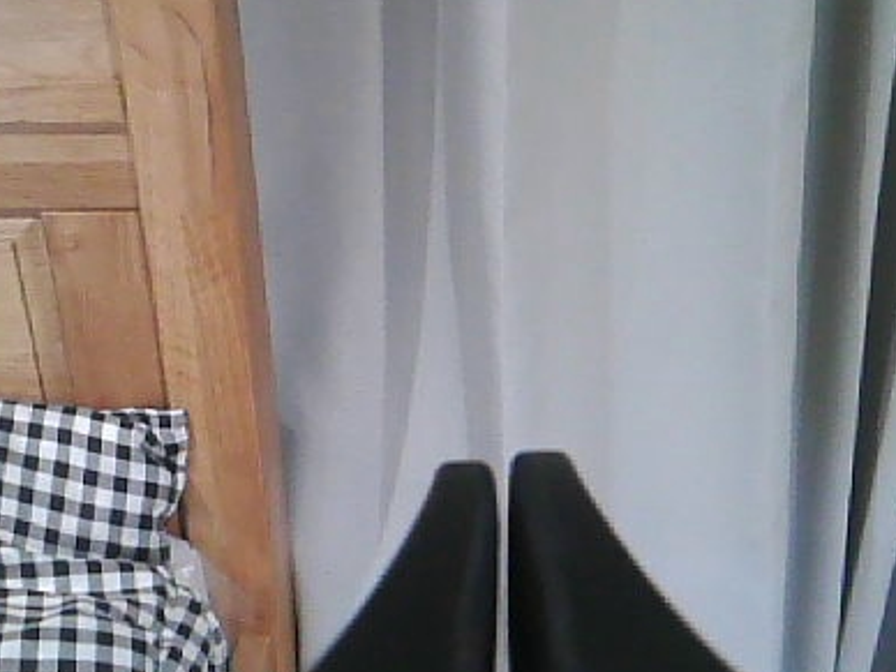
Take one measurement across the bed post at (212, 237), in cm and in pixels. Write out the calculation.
True size ~ 7.0 cm
Endpoints: (149, 245), (257, 232)
Size in the image = sqrt((257 - 149)**2 + (245 - 232)**2) = 109 px
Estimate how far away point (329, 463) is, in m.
0.91
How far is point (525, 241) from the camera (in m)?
0.81
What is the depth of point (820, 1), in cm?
85.5
